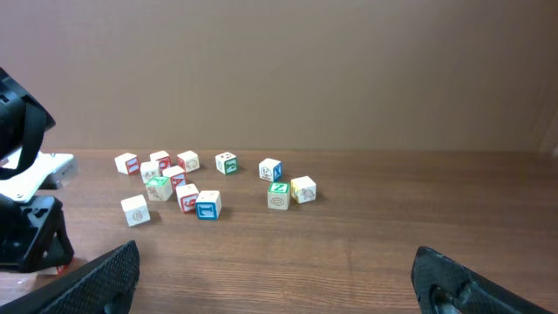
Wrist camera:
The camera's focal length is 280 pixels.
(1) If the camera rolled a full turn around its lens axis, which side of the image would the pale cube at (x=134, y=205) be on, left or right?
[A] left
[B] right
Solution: [A] left
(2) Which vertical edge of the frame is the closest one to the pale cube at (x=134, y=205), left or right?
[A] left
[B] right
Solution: [A] left
